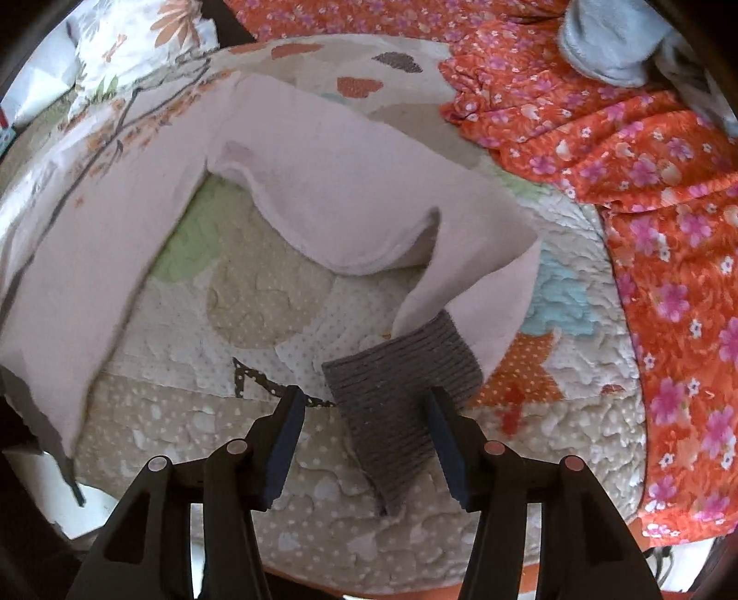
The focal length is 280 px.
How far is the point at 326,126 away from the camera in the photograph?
233 mm

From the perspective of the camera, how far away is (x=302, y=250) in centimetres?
18.2

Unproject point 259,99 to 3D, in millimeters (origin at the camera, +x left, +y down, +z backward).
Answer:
(120, -249, -237)

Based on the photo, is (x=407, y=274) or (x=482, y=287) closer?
(x=482, y=287)

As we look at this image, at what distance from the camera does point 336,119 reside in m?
0.24

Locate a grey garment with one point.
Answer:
(608,41)

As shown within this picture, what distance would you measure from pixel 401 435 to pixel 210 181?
0.24 m

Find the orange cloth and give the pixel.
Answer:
(646, 161)

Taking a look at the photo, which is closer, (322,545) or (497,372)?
(322,545)

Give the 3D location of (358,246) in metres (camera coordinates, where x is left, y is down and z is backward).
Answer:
(0.004, -0.047, -0.184)

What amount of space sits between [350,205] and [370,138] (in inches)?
3.34

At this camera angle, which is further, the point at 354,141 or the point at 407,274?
the point at 354,141

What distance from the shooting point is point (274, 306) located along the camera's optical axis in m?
0.17

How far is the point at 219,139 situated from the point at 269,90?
10.7 cm

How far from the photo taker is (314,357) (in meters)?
0.16

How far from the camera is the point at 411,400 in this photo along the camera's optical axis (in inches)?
4.98

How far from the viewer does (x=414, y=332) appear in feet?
0.45

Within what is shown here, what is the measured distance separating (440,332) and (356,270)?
2.63 inches

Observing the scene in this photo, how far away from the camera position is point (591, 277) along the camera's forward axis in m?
0.18
